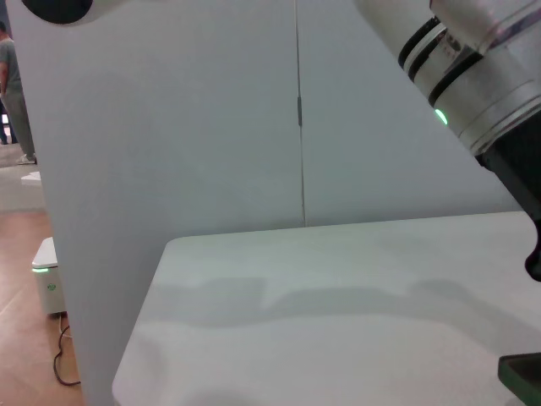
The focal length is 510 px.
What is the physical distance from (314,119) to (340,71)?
0.080 metres

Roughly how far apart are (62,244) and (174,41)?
0.354m

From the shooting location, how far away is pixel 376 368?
18.30 inches

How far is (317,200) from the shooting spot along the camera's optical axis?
0.833 meters

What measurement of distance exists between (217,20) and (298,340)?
17.99 inches

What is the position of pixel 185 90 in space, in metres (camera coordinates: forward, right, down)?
(0.746, -0.132, -0.165)

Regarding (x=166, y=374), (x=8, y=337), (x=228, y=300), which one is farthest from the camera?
(x=8, y=337)

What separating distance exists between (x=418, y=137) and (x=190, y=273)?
42.1 centimetres

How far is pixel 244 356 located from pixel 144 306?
0.516ft

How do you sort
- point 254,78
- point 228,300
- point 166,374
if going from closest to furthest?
point 166,374 < point 228,300 < point 254,78

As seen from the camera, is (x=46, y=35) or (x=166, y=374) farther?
(x=46, y=35)

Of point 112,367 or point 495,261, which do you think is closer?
point 495,261

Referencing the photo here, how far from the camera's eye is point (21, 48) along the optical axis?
0.699 meters

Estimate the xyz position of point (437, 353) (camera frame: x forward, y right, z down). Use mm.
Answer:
(484, 151, 140)

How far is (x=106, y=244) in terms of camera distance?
2.638 feet

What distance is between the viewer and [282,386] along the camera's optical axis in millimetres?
442

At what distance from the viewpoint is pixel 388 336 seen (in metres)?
0.515

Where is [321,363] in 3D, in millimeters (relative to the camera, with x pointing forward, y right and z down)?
(472, 42, 146)

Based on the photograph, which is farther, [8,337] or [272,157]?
[8,337]

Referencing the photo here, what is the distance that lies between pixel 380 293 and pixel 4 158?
3.533 m

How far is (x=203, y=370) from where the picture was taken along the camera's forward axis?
46.5 cm

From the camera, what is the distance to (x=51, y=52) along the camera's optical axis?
70.5cm

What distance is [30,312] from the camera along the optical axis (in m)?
1.931
